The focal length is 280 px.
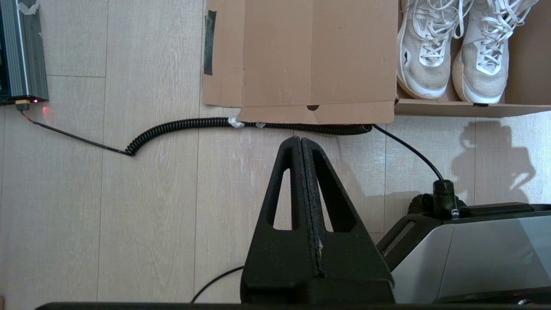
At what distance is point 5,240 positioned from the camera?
2.025 ft

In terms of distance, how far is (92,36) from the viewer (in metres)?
0.609

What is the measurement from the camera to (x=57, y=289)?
621 millimetres

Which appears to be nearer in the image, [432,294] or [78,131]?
[432,294]

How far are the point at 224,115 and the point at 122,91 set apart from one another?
23.2cm

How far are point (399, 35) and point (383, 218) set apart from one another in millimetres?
398

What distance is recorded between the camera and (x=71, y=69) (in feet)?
2.004

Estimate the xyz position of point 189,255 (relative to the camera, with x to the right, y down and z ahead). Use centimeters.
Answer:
(-19.4, 22.1, 62.1)

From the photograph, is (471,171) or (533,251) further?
(471,171)

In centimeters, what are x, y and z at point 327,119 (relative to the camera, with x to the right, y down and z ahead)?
(10.1, -7.4, 54.3)

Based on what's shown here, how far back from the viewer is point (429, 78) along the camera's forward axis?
1.857ft

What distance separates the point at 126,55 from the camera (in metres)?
0.612

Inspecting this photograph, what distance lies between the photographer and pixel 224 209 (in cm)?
62.0

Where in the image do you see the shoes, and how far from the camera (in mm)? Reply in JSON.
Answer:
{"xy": [434, 69], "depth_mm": 566}

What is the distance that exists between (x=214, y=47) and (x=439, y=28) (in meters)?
0.467

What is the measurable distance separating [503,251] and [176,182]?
1.956 feet

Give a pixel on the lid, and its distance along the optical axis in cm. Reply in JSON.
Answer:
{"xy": [318, 56], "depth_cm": 56.1}

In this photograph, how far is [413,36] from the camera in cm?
57.3
